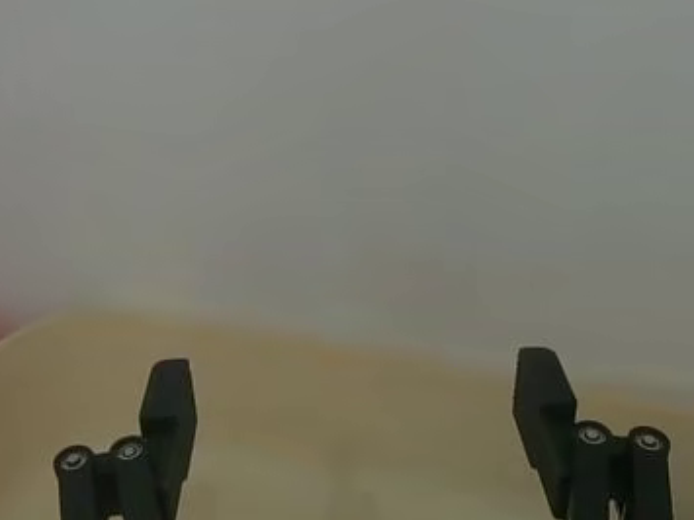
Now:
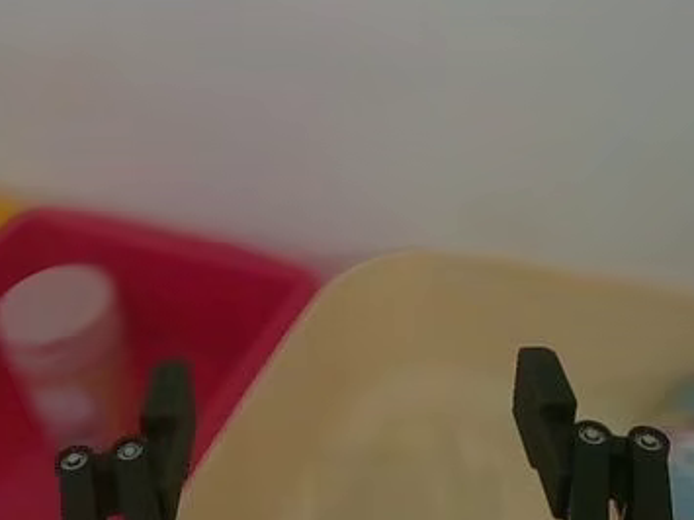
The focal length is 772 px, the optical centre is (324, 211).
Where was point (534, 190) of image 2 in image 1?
[208, 235]
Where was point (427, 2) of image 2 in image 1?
[85, 43]
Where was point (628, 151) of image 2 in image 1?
[292, 198]
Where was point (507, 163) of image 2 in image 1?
[179, 208]
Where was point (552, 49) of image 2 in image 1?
[212, 97]
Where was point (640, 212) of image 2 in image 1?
[308, 256]
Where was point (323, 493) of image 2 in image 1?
out of view
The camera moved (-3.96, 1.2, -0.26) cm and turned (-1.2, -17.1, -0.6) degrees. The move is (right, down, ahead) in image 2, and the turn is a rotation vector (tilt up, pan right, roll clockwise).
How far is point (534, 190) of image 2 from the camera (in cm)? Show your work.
In image 1: (208, 235)
Lens distortion: small
With the camera's turn undone = (208, 235) rotated by (1.2, 17.1, 0.6) degrees = (440, 219)
Disparity in x = 440 - 534 = -94 px
Pixels from centre = 440 - 324 = 116 px
Depth = (focal length × move right - pixels from centre × move ahead) / disparity = (772 × (-3.96) - 116 × (-0.26)) / (-94) = (-3057.12 - (-30.16)) / (-94) = -3026.96 / (-94) = 32.2 cm
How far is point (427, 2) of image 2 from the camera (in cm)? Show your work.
In image 1: (85, 43)
Lens distortion: small
With the camera's turn undone = (85, 43) rotated by (1.2, 17.1, 0.6) degrees = (324, 33)
Disparity in x = 324 - 427 = -103 px
Pixels from centre = 324 - 324 = 0 px
Depth = (focal length × move right - pixels from centre × move ahead) / disparity = (772 × (-3.96) - 0 × (-0.26)) / (-103) = (-3057.12 - 0) / (-103) = -3057.12 / (-103) = 29.7 cm
